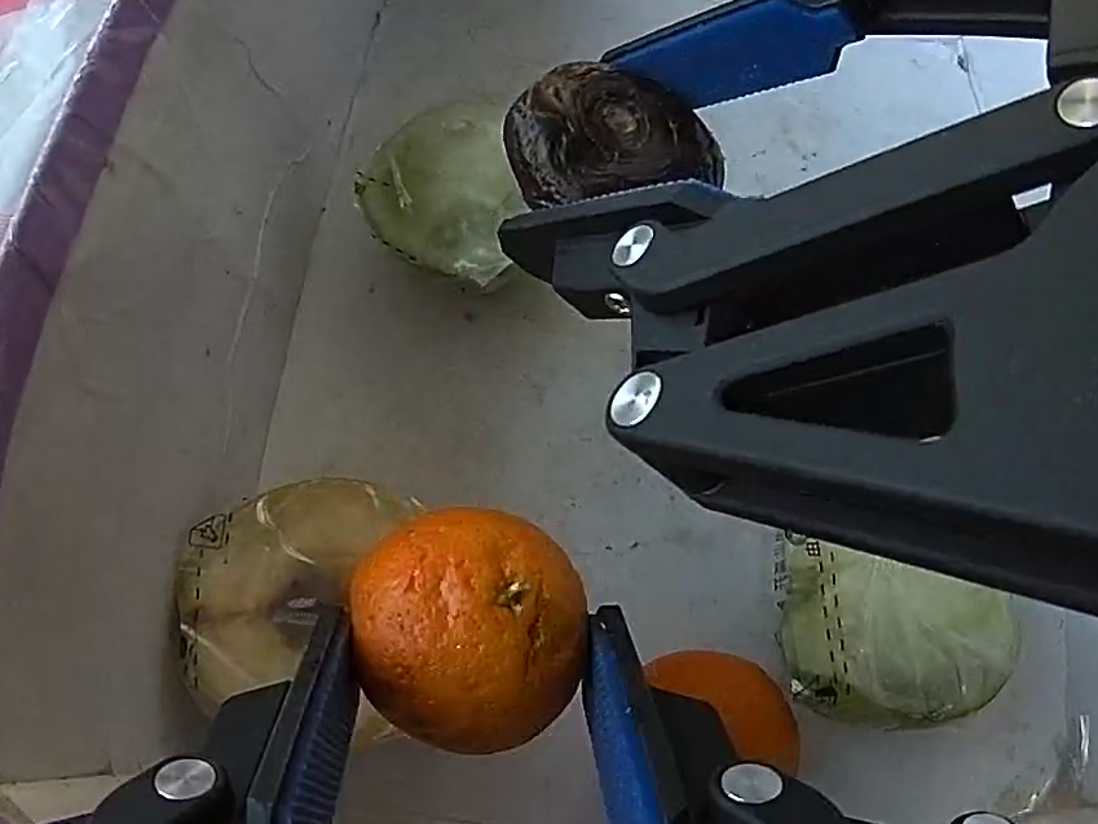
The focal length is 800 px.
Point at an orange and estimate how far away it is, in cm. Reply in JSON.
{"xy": [466, 607], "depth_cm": 10.7}
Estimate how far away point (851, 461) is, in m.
0.060
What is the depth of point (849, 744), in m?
0.177
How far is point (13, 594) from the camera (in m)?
0.108
